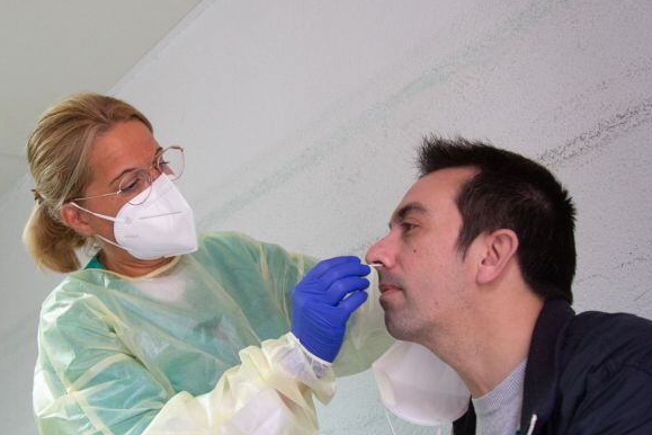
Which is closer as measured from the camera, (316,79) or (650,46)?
(650,46)

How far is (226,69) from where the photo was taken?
229cm

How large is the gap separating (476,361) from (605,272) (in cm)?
36

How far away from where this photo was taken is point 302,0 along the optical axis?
205 centimetres

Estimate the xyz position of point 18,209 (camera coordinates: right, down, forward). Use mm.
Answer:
(-1290, -37, 3231)

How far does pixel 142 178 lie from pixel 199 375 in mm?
367

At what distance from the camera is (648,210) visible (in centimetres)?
133

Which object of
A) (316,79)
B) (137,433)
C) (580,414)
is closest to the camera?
(580,414)

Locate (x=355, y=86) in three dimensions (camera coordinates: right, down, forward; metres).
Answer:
(0.06, -0.30, 1.87)

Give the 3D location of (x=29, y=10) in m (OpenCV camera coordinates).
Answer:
(-0.85, -0.59, 2.24)

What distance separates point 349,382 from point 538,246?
0.80 m

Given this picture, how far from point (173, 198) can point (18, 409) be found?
216 cm

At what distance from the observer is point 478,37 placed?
5.25ft

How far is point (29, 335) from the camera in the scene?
3.08 metres

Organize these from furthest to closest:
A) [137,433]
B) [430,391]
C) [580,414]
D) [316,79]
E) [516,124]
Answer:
[316,79], [516,124], [430,391], [137,433], [580,414]

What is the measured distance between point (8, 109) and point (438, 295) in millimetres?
2059

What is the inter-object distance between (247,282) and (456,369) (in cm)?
46

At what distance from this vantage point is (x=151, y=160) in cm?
142

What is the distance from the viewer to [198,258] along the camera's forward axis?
146 centimetres

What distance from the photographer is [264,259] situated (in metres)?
1.52

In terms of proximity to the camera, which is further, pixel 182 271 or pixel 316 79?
pixel 316 79

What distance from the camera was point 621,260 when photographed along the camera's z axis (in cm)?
136
